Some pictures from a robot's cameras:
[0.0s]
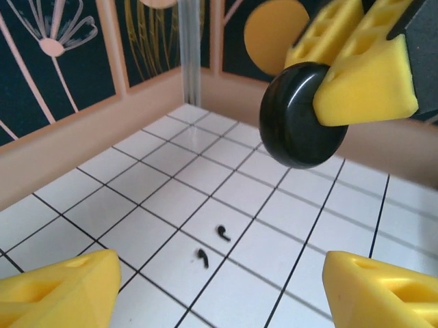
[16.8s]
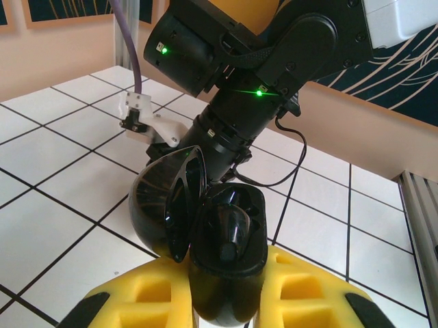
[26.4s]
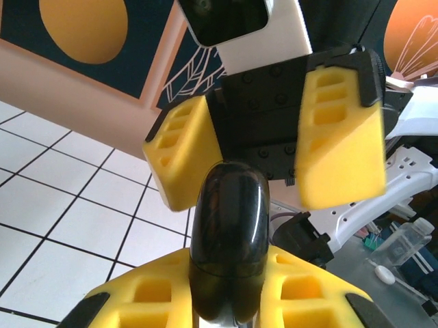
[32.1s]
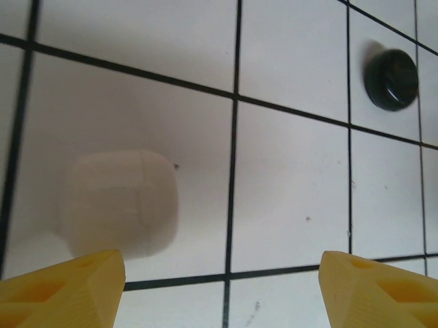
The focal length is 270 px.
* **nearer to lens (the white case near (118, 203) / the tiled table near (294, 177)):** the white case
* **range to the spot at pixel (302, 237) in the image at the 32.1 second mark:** 17 centimeters
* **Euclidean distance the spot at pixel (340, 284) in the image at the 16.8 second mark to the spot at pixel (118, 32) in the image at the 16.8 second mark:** 74 centimeters
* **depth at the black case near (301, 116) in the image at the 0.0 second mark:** 12 centimeters
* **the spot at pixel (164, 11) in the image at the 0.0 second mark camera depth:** 69 centimeters
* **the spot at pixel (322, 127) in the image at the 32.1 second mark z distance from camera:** 19 centimeters
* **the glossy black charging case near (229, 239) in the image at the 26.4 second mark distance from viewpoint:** 6 centimeters
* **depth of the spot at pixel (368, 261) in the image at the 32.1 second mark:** 8 centimeters
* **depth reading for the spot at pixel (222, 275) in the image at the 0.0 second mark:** 42 centimeters
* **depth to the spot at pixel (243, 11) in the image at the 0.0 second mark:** 68 centimeters
